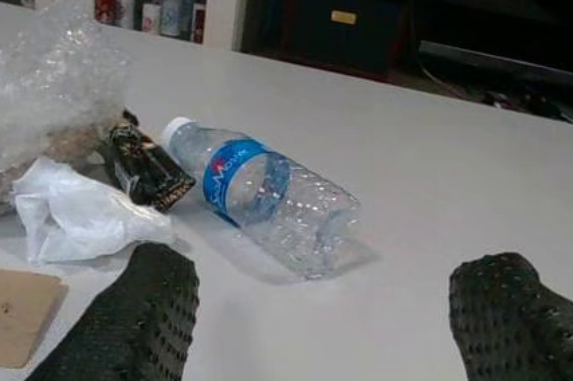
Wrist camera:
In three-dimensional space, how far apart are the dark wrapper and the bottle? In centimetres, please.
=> 7.8 cm.
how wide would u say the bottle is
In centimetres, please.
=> 5.2 cm.
